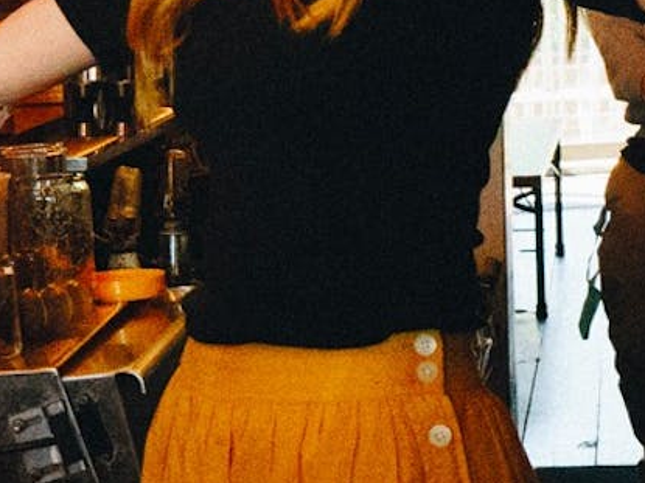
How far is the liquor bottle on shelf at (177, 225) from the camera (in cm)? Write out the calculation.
Opposite edges: (176, 145), (175, 287)
Physical span ≈ 26.3 cm
Span in the image = sqrt((176 - 175)^2 + (287 - 145)^2) = 142 px
Focal length ≈ 1970 px
Depth = focal length * physical span / span in the image = 1970 * 26.3 / 142 = 364.9 cm
